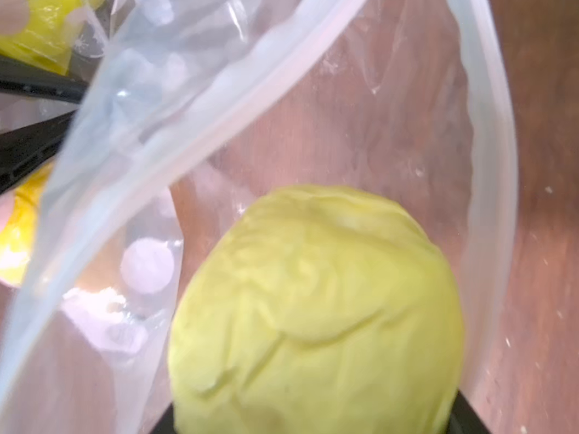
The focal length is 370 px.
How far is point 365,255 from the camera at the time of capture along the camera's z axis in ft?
0.232

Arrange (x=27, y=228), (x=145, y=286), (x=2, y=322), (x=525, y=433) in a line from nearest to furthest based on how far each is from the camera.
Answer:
(x=525, y=433) → (x=27, y=228) → (x=145, y=286) → (x=2, y=322)

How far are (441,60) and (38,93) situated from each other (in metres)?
0.200

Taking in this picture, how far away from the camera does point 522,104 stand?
0.137 metres

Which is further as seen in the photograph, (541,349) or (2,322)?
(2,322)

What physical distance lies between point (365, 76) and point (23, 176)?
0.606 ft

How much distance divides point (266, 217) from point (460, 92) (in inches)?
4.44

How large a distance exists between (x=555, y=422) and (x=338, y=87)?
0.163 metres

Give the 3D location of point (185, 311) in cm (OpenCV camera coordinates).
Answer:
(-2.1, 1.7, 7.9)

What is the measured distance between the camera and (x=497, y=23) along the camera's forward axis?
136 mm

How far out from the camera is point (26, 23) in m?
0.199

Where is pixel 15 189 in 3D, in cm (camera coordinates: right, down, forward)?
(-14.2, -1.4, 20.6)

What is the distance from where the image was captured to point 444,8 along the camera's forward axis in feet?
0.469

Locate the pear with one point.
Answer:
[318, 324]

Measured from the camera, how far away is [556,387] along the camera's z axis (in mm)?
150

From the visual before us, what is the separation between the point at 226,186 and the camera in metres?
0.204

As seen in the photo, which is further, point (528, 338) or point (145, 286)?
point (145, 286)

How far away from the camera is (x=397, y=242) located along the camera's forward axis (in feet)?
0.246
